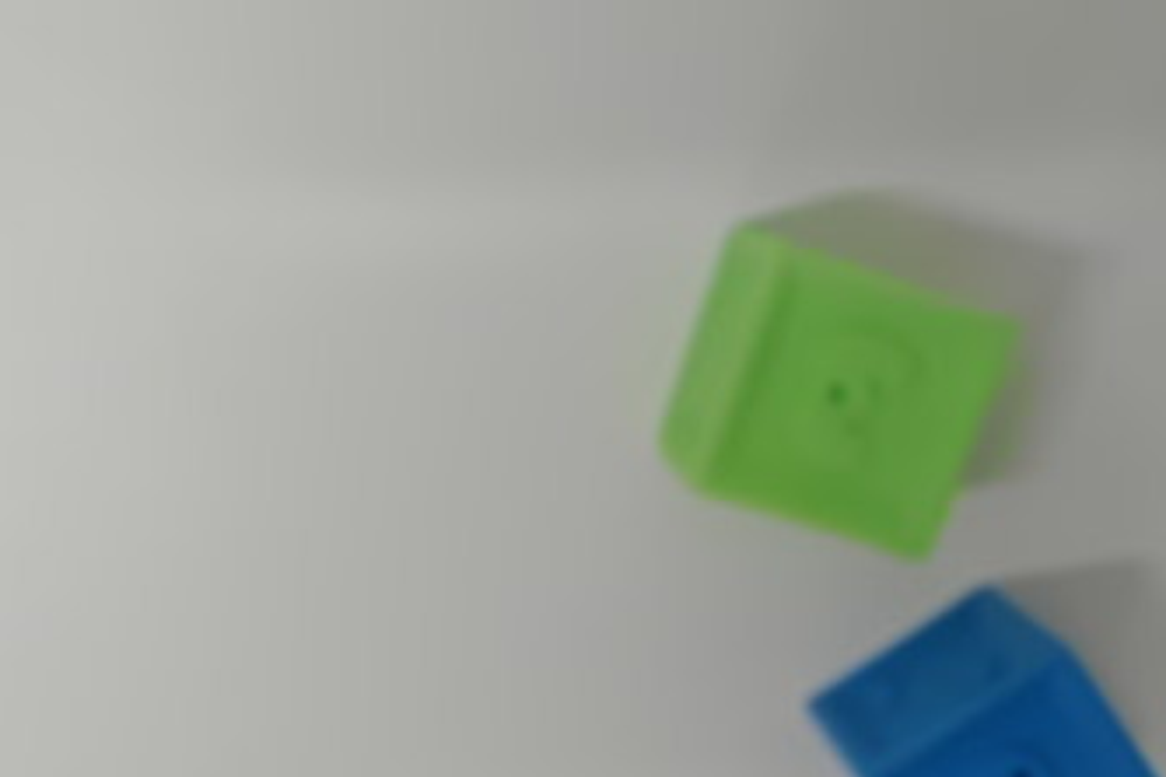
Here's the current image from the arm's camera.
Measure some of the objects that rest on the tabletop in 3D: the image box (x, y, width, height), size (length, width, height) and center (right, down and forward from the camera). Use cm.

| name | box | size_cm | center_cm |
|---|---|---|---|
| green cube | [662, 224, 357, 332] | [6.0, 5.4, 5.2] | [5.2, -0.1, 40.4] |

